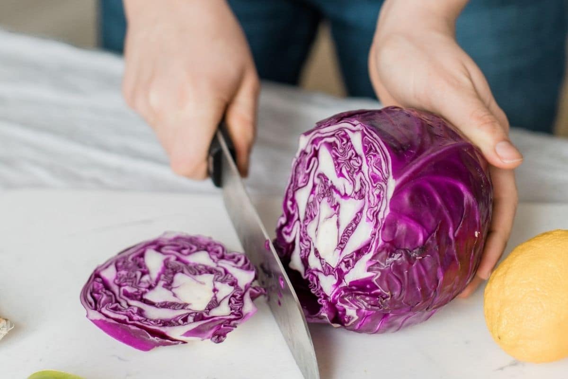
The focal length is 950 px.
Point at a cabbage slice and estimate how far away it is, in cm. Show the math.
Location: (171, 291)
Endpoints: (80, 300), (263, 290)
Apparent size = √((263 - 80)² + (300 - 290)²) = 183 px
True size ≈ 12.7 cm
Depth = focal length × true size / apparent size = 950 × 12.7 / 183 = 65.9 cm
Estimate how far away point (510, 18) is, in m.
0.924
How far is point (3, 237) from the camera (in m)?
0.743
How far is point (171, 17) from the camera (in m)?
0.832
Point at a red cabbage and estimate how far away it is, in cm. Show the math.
Location: (382, 217)
Endpoints: (334, 325), (430, 115)
Apparent size = √((430 - 334)² + (325 - 115)²) = 231 px
True size ≈ 15.3 cm
Depth = focal length × true size / apparent size = 950 × 15.3 / 231 = 62.9 cm
